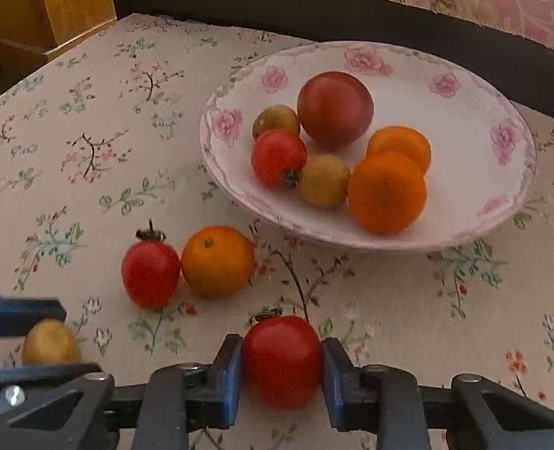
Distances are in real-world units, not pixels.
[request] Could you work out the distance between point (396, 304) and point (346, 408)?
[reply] approximately 92 millimeters
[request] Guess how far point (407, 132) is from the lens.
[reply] approximately 200 millimeters
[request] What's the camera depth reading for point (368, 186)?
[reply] approximately 181 millimeters
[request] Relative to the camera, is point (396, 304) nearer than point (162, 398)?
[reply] no
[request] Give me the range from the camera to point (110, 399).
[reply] approximately 86 millimeters
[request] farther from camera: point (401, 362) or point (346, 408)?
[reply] point (401, 362)
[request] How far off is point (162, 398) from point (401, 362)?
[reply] approximately 110 millimeters
